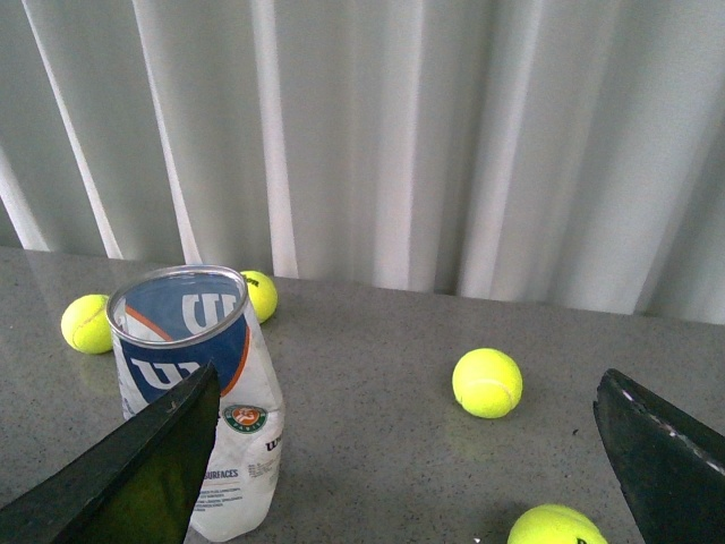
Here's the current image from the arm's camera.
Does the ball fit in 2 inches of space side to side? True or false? False
